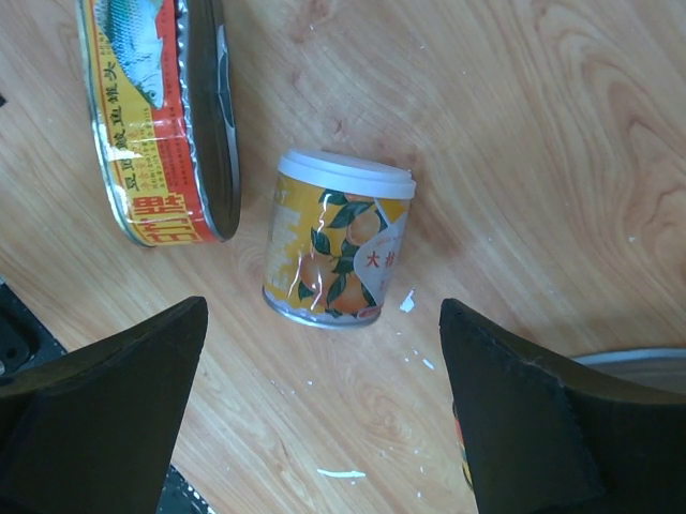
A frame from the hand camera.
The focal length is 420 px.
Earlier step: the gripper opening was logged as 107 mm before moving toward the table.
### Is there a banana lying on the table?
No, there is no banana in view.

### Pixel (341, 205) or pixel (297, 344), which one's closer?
pixel (341, 205)

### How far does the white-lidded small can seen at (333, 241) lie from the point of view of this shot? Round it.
7 inches

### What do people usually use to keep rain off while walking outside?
An umbrella

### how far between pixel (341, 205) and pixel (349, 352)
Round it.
5 inches

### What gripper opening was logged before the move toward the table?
107 mm

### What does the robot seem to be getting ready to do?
Probably pick up a small can

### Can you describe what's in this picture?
A small yellow can with a white lid and pictures of orange fruit stands out on a wood-grain surface, between two dark gripper fingers. A red and yellow tin with a fish picture lies at the upper left, and part of another metal-rimmed object shows at the right edge. A few white scraps or marks are scattered on the surface.

